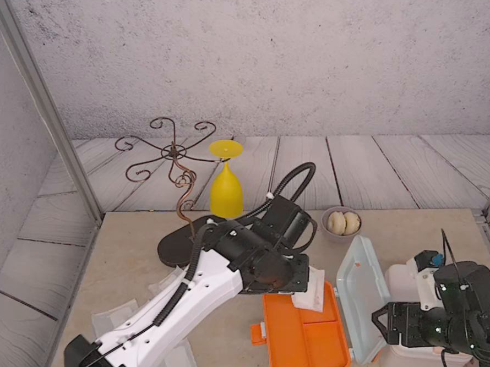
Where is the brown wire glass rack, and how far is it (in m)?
(180, 242), 1.150 m
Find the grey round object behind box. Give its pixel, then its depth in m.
(339, 223), 1.126 m
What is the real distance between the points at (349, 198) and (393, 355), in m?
0.549
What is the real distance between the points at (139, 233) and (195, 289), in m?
0.760
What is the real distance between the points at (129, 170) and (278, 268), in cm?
43.2
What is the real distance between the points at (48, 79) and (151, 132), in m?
0.251
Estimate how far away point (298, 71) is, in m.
0.952
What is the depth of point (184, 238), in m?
1.154
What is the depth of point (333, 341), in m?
0.844
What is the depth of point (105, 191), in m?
1.208
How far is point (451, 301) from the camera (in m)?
0.539
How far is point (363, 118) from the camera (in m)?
1.045
